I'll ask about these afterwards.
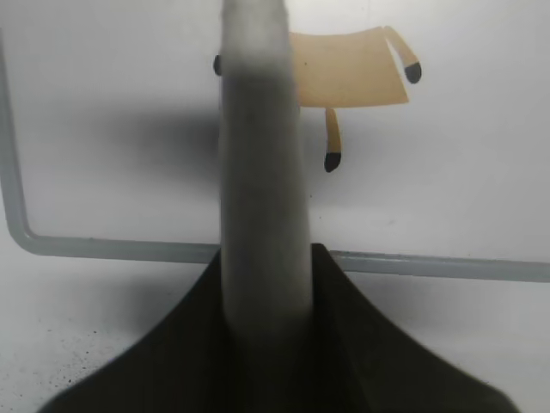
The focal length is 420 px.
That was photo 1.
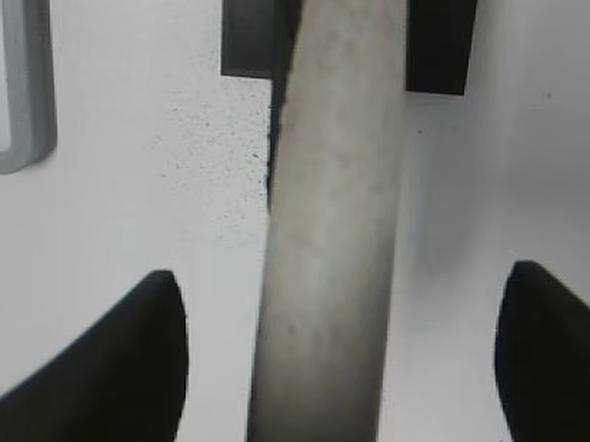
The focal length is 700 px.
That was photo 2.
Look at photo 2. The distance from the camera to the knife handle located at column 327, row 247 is 9 cm.
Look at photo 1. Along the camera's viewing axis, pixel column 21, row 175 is 16 cm out.
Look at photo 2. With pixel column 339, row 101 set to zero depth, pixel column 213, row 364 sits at 19 cm.
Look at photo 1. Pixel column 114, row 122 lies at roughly 15 cm from the camera.
